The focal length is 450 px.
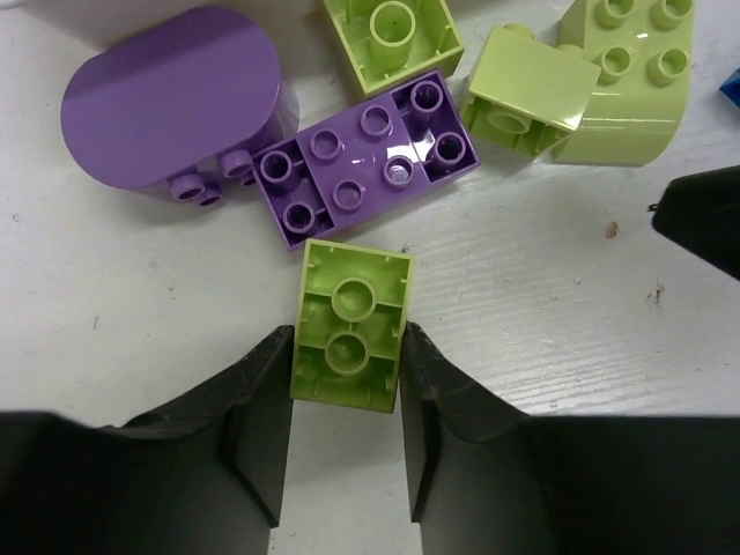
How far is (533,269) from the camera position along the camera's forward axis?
15.4 centimetres

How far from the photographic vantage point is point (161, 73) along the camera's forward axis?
0.397 feet

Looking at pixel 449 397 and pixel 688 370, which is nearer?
pixel 449 397

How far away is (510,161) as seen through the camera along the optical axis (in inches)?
6.02

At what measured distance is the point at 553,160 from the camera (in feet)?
0.501

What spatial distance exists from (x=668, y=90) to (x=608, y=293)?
0.212 feet

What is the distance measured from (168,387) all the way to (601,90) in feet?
0.553

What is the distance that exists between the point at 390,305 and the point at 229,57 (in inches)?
3.21

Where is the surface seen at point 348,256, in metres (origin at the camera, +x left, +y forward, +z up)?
(0.007, 0.134, 0.008)

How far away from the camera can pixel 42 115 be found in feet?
0.501

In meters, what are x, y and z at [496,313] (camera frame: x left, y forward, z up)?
(-0.042, 0.155, -0.010)

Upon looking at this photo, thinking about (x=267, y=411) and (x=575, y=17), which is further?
(x=575, y=17)

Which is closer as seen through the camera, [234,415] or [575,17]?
[234,415]

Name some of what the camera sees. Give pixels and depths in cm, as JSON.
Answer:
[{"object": "purple flat brick", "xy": [368, 156], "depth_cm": 13.4}, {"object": "upside-down lime brick", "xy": [350, 324], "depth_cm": 13.5}]

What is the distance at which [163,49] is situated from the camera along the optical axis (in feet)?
0.396

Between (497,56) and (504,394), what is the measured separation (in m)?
0.107

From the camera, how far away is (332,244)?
5.14 inches

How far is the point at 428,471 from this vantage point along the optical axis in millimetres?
78
